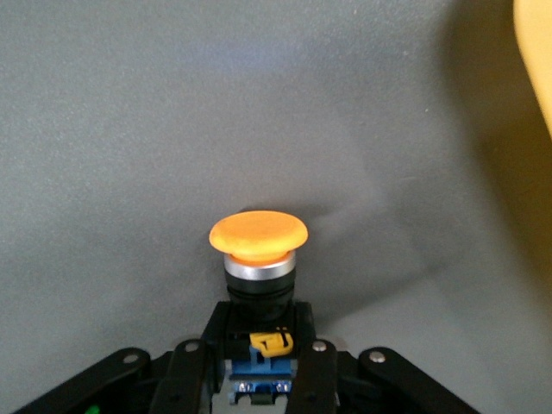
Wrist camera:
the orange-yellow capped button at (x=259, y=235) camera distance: 13cm
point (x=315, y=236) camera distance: 16cm
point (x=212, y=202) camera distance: 15cm
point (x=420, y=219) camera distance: 16cm
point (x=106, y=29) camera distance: 13cm
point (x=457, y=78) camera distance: 14cm
